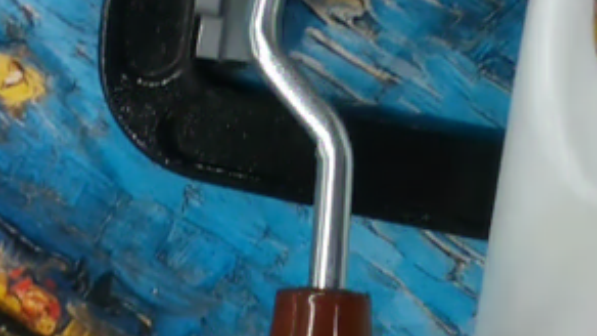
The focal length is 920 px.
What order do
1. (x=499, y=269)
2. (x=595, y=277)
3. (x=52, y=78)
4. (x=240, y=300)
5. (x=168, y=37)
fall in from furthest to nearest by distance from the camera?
(x=240, y=300)
(x=52, y=78)
(x=168, y=37)
(x=499, y=269)
(x=595, y=277)

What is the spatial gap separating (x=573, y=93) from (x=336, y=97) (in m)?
0.115

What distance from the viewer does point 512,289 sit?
29.8 centimetres

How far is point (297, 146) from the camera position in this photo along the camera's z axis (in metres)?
0.368

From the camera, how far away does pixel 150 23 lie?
1.179 feet

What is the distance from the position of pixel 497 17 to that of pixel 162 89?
0.445 feet

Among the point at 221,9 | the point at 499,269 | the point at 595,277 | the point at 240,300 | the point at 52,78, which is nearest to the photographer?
the point at 595,277

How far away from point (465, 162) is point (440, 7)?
6.3 centimetres

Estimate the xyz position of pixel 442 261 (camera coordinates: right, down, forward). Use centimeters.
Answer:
(6.2, 4.0, 39.5)

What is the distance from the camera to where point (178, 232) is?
0.401 metres

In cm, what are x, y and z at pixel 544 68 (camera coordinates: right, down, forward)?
(7.7, -3.1, 28.6)

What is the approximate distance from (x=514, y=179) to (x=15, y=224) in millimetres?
220

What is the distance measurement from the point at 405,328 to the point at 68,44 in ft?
0.613

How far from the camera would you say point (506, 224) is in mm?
300

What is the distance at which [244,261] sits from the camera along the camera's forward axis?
40.3 centimetres

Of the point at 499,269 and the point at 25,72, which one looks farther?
the point at 25,72

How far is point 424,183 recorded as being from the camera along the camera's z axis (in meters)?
0.372

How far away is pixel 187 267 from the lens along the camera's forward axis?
1.329 ft

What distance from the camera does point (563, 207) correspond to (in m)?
0.282

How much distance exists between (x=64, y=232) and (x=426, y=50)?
0.173 metres

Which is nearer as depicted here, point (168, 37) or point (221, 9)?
point (221, 9)

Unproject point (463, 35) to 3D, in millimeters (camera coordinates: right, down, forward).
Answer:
(66, -53, 366)

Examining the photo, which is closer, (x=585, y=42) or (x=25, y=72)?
(x=585, y=42)
